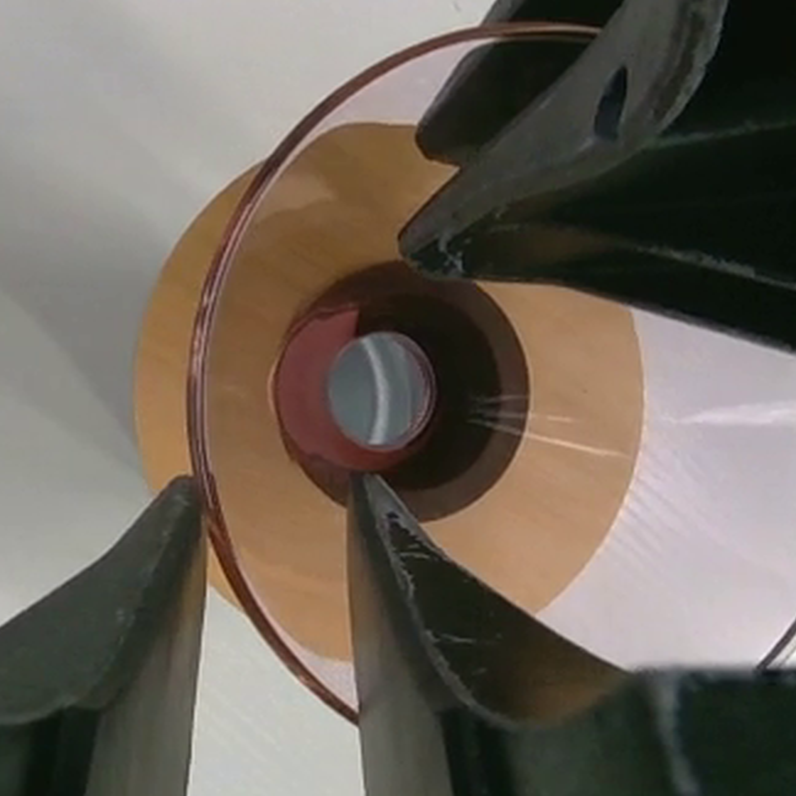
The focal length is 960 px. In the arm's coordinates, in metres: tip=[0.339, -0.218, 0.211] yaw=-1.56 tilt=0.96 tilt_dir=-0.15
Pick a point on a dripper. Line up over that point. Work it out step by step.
Dripper: pixel (674, 482)
Where the gripper would land: (225, 478)
Offset right in the picture ≈ 0.099 m
Offset up in the picture ≈ -0.002 m
Picture right, in the arm's axes = (cos(yaw), sin(yaw)) = (cos(-1.56), sin(-1.56)) = (0.011, -1.000)
Picture up, in the arm's axes = (-sin(yaw), cos(yaw)) = (1.000, 0.011)
Move = offset right * picture right + offset up * picture up = 0.099 * (0.011, -1.000) + (-0.002) * (1.000, 0.011) = (-0.001, -0.099) m
New position = tip + move = (0.339, -0.218) + (-0.001, -0.099) = (0.338, -0.317) m
Distance to move = sqrt((-0.001)^2 + (-0.099)^2) = 0.099 m
Lined up already (within 0.02 m)? 0.099 >= 0.02, so no
